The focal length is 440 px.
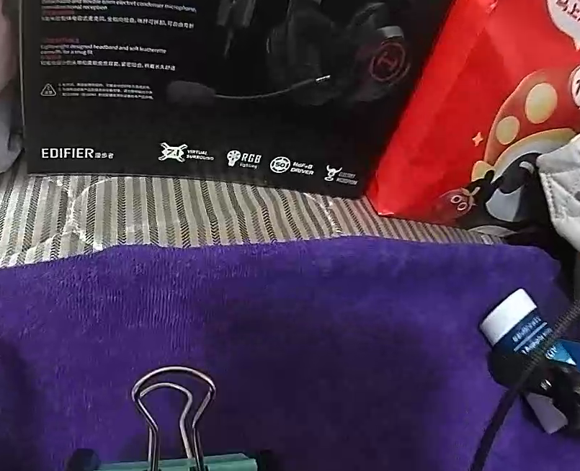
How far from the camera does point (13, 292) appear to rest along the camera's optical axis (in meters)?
0.12

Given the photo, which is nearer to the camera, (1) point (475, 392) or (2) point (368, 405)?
(2) point (368, 405)

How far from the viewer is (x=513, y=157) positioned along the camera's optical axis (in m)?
0.27

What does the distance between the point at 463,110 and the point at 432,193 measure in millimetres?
61

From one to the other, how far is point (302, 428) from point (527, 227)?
26.3 centimetres

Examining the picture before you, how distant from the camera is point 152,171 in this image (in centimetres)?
23.9

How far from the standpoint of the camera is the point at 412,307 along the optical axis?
224 mm

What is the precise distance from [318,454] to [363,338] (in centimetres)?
6.4

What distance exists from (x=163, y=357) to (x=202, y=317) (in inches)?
0.86

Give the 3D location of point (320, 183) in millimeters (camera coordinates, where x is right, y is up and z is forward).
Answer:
(20, 33, 280)

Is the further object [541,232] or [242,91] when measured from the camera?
[541,232]

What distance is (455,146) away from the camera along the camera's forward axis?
261mm

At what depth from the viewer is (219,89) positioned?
0.22 meters

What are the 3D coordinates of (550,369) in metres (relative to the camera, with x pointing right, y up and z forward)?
(0.137, -0.055, 0.191)

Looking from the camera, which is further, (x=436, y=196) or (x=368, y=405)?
(x=436, y=196)

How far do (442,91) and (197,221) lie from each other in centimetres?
16.1

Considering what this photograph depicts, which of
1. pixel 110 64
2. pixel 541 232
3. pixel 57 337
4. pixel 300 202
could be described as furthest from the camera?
pixel 541 232

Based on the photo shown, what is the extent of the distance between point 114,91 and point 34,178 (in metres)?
0.07

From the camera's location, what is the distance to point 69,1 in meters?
0.16

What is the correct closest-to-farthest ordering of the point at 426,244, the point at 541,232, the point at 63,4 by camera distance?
the point at 63,4 < the point at 426,244 < the point at 541,232

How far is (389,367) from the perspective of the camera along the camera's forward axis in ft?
0.64

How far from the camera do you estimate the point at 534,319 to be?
0.716ft

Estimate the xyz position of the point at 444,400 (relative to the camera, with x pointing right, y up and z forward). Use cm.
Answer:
(7.8, -7.2, 19.4)
